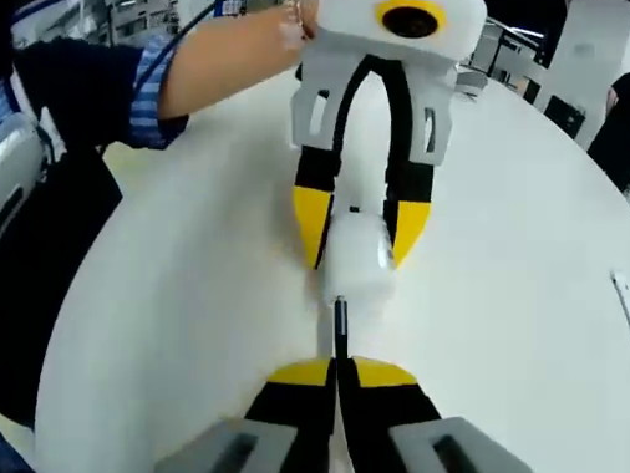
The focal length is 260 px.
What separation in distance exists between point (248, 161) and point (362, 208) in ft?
0.404

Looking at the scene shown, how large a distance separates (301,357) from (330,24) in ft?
0.537

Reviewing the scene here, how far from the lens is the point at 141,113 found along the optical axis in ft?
0.661

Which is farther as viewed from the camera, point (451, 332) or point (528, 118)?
point (528, 118)

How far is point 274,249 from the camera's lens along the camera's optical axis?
177 mm

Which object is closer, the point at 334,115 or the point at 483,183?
the point at 334,115

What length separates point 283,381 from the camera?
0.084 metres

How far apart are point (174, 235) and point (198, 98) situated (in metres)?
0.142

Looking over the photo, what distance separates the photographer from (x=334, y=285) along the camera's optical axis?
0.133 metres

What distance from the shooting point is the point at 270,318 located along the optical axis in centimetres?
14.4

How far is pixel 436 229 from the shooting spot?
0.200m

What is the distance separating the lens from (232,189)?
0.711 ft

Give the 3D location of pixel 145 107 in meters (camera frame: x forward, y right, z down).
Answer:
(0.199, -0.172, -0.128)

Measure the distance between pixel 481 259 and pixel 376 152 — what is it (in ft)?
0.526

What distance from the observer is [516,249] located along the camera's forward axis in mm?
193

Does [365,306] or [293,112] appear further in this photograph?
[365,306]

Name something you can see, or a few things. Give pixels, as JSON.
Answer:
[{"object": "dark Type-C cable", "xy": [338, 321]}]

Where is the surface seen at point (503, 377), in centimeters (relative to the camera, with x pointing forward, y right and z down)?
(11.6, 11.7, 9.0)
